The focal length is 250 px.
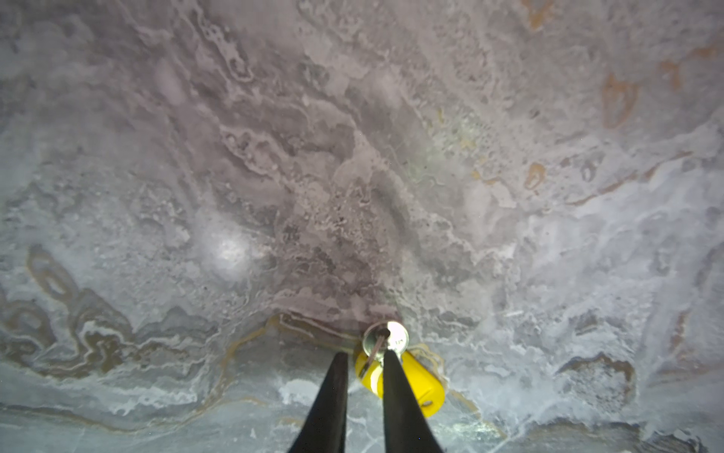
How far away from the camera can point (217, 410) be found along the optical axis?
4.21 inches

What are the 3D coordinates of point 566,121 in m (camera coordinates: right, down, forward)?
(0.069, -0.031, 0.086)

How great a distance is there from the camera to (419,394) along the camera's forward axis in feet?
0.37

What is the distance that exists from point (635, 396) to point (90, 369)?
0.25 metres

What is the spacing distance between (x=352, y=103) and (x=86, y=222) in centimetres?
9.0

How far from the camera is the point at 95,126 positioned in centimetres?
7.2

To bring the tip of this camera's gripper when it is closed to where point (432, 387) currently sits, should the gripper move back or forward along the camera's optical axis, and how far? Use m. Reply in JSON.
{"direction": "forward", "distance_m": 0.019}

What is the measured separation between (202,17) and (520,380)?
17.6cm

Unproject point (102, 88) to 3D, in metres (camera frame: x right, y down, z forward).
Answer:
(-0.072, -0.034, 0.069)

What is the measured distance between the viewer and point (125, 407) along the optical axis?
4.00 inches

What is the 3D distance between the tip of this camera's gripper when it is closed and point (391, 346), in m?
0.01

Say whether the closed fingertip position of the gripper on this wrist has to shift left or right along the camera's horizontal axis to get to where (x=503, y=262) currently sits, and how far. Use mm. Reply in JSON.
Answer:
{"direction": "right", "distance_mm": 56}

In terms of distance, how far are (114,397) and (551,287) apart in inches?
7.12

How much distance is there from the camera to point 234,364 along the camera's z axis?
3.97 inches

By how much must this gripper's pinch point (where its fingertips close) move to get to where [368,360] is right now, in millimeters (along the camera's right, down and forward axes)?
(3, 1, 6)

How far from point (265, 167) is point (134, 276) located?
0.189 ft

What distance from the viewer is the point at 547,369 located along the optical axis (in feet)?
0.39

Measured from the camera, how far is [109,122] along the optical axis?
2.84 inches

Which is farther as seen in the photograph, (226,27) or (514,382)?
(514,382)

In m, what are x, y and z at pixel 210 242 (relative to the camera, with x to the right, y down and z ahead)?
(-0.051, 0.007, 0.085)

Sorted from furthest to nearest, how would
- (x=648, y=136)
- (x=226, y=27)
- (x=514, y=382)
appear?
(x=514, y=382) → (x=648, y=136) → (x=226, y=27)

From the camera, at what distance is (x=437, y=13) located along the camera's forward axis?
7.3 cm

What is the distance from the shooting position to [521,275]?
10.3 cm

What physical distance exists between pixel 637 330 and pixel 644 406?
0.05 m

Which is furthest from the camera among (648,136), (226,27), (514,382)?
(514,382)

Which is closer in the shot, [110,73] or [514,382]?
[110,73]
